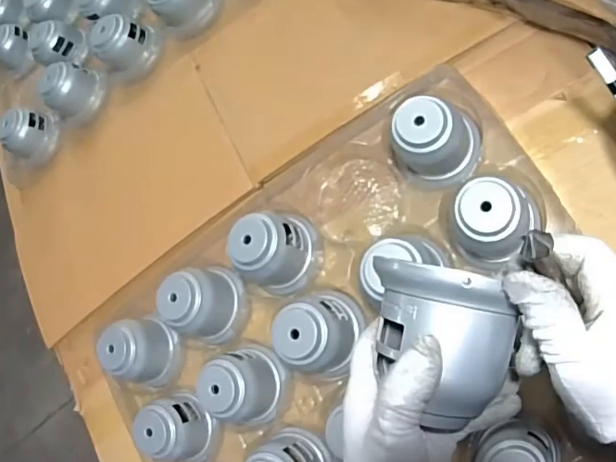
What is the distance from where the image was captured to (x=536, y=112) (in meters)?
0.562

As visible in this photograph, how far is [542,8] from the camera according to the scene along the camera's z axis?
536 mm

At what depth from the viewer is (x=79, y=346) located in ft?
2.466

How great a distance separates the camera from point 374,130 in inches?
24.43

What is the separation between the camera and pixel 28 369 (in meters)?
1.864

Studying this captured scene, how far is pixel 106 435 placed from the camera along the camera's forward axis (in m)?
0.707

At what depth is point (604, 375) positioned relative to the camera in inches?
9.31

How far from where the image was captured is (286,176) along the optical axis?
2.164 feet

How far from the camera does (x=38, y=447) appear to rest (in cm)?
176.5
